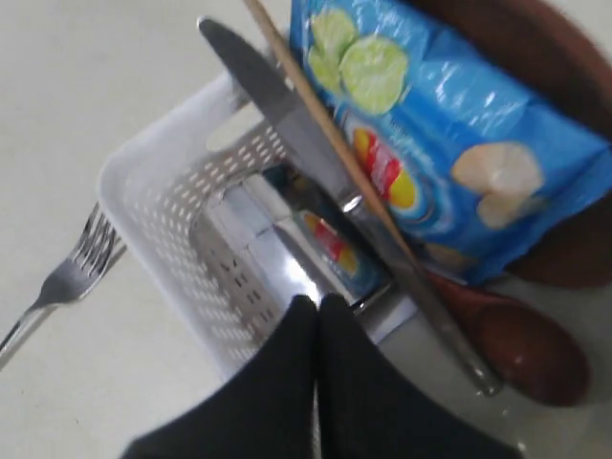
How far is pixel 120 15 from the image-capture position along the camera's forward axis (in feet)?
1.107

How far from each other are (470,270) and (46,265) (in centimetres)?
23.7

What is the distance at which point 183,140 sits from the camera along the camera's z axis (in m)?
0.203

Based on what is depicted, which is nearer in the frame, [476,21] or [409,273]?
[476,21]

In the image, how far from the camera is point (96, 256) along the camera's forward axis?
277 mm

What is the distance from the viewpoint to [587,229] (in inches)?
7.15

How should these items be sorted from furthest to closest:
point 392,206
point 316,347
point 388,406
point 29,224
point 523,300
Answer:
point 29,224 → point 523,300 → point 392,206 → point 316,347 → point 388,406

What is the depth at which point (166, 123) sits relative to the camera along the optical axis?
193 mm

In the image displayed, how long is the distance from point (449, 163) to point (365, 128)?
4.1 centimetres

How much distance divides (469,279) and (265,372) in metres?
0.170

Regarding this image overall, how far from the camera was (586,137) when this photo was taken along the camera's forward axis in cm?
13.5

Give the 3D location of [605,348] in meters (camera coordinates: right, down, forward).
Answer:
(0.142, 0.065, 0.225)

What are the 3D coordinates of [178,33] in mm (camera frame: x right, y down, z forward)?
(-87, -121, 325)

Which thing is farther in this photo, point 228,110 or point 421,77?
point 228,110

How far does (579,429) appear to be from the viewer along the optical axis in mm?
216

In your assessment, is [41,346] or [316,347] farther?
[41,346]

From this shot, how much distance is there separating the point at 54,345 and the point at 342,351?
23.5 cm

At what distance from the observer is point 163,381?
0.249 m

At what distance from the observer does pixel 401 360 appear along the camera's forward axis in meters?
0.235

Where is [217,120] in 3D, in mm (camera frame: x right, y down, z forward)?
(-39, -41, 210)

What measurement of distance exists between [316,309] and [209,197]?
0.410ft

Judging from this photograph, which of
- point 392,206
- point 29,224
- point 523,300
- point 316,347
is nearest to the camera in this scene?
point 316,347

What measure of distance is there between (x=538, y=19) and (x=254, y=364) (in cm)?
12.3
